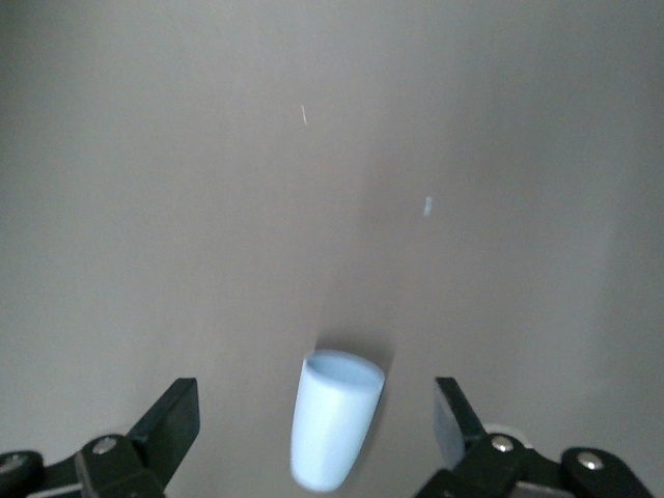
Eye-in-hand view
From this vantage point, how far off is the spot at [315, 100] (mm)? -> 423 mm
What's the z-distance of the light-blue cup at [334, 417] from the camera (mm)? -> 361 mm
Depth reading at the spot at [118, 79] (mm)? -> 412 mm
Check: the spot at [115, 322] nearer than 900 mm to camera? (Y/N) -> Y
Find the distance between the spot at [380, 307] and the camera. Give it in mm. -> 423 mm
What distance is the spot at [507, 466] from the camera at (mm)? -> 96 mm
